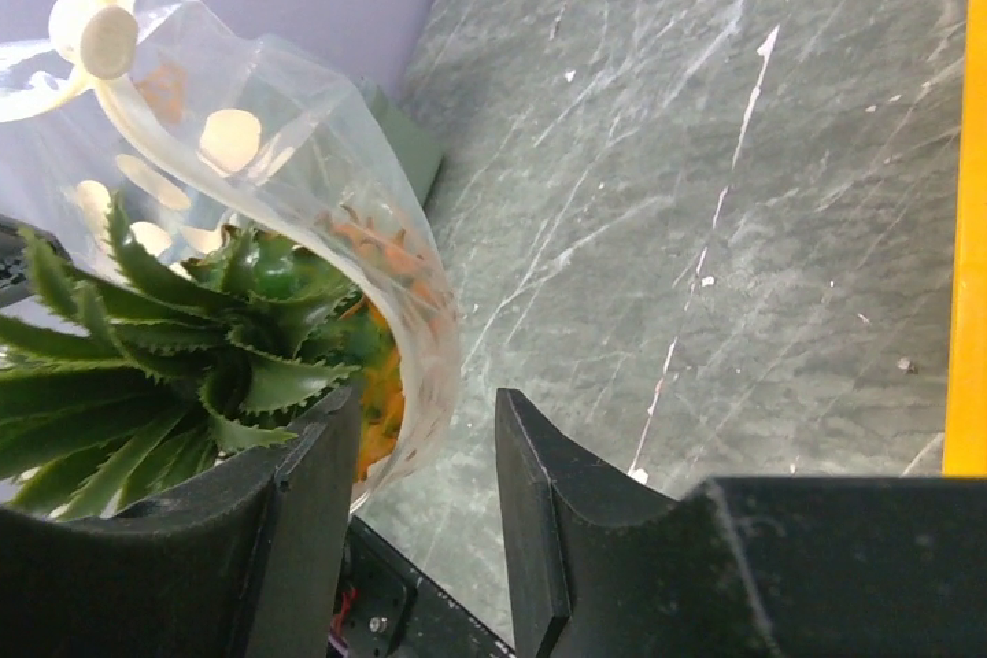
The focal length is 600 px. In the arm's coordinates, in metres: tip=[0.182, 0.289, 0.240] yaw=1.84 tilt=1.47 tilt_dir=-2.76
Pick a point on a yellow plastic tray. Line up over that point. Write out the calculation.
Yellow plastic tray: pixel (983, 425)
Going straight down, the gripper lands at: (802, 533)
Error right in the image ≈ 0.085 m
Error up in the image ≈ 0.012 m
Image right, in the arm's axes = (cos(yaw), sin(yaw)) = (cos(1.84), sin(1.84)) = (-0.266, 0.964)
Image up, in the arm's axes = (-sin(yaw), cos(yaw)) = (-0.964, -0.266)
Move = error right × image right + error up × image up = 0.085 × (-0.266, 0.964) + 0.012 × (-0.964, -0.266) = (-0.034, 0.079) m
New position = tip + move = (0.182, 0.289) + (-0.034, 0.079) = (0.148, 0.368) m
Length of the move = √((-0.034)² + 0.079²) = 0.086 m
Lined up before moving (within 0.02 m)? 0.086 ≥ 0.02, so no
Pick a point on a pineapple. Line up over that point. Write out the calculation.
Pineapple: pixel (114, 405)
Going straight down, the gripper lands at: (802, 533)
Error right in the image ≈ -0.041 m
Error up in the image ≈ -0.005 m, after correcting for the viewing angle (in raw pixels, the point is above the landing spot)
Image right, in the arm's axes = (cos(yaw), sin(yaw)) = (cos(1.84), sin(1.84)) = (-0.266, 0.964)
Image up, in the arm's axes = (-sin(yaw), cos(yaw)) = (-0.964, -0.266)
Move = error right × image right + error up × image up = -0.041 × (-0.266, 0.964) + (-0.005) × (-0.964, -0.266) = (0.016, -0.038) m
New position = tip + move = (0.182, 0.289) + (0.016, -0.038) = (0.198, 0.251) m
Length of the move = √(0.016² + (-0.038)²) = 0.041 m
Lined up before moving (within 0.02 m)? 0.041 ≥ 0.02, so no
